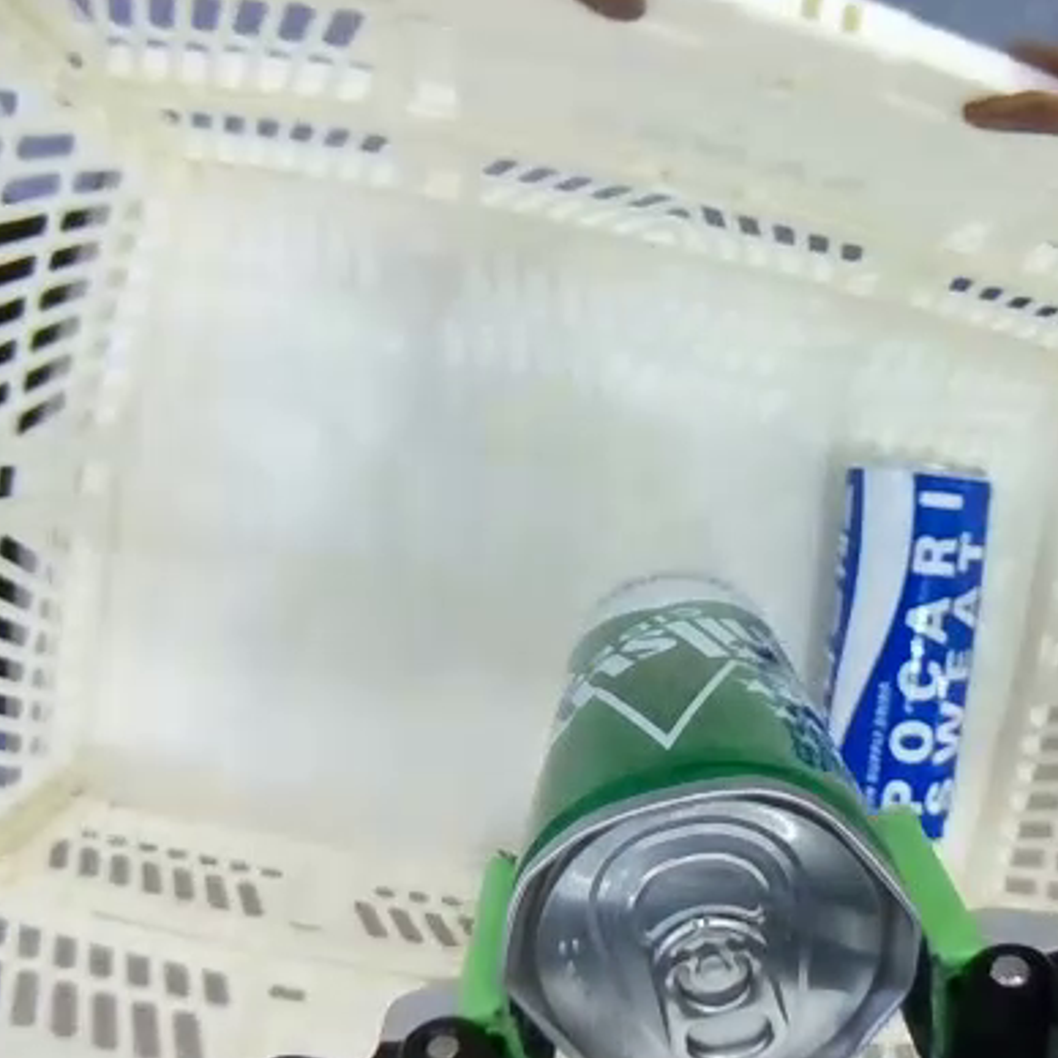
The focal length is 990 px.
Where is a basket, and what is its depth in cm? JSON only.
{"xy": [312, 287], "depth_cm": 32.5}
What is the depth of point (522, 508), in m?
0.347
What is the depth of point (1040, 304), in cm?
30.4
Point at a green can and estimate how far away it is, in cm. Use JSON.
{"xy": [710, 947], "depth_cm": 11.1}
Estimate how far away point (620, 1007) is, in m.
0.112
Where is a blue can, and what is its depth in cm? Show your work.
Location: (912, 560)
Endpoints: (829, 643), (973, 658)
Span in pixels = sqrt((973 - 829)^2 + (658 - 643)^2) = 145 px
Physical span: about 5.1 cm
Distance from the camera = focal length * physical span / span in pixels = 990 * 5.1 / 145 = 34.8 cm
